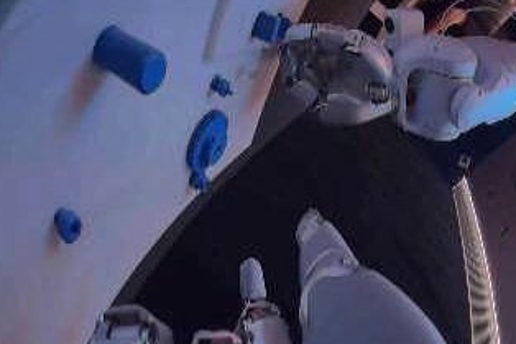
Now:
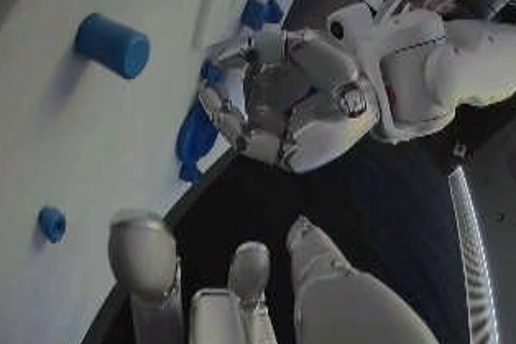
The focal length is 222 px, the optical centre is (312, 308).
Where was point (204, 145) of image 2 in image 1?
[214, 154]
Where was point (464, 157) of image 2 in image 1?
[468, 169]
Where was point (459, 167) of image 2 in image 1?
[464, 179]
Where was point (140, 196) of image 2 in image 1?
[151, 202]
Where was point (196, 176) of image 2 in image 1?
[205, 184]
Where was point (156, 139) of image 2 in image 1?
[169, 148]
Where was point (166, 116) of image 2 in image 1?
[179, 126]
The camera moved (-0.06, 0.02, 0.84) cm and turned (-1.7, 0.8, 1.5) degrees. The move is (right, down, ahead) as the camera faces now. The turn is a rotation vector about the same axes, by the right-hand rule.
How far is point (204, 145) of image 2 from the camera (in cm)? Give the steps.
In image 1: (214, 154)
Lens distortion: too large to triangulate
Estimated depth ≈ 19.9 cm
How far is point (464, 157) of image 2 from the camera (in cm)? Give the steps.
In image 1: (468, 169)
Lens distortion: too large to triangulate
Estimated depth ≈ 213.3 cm
